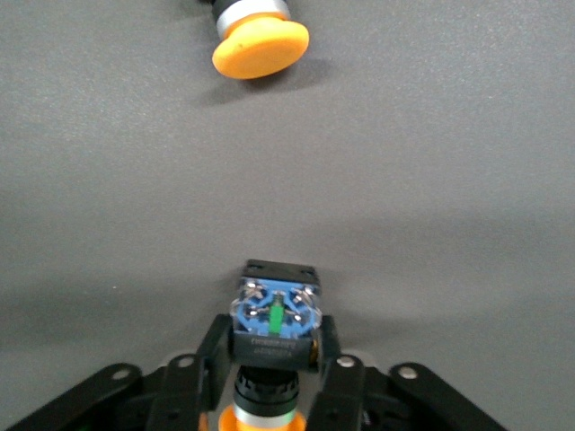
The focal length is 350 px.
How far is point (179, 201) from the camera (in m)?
0.16
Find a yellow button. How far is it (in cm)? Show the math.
Location: (264, 45)
Opposite edges: (216, 67), (304, 27)
Apparent size = √((304 - 216)² + (67 - 27)²) = 97 px
True size ≈ 3.6 cm
Depth = focal length × true size / apparent size = 350 × 3.6 / 97 = 13.0 cm
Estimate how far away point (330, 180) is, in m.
0.16
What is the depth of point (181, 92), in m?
0.15
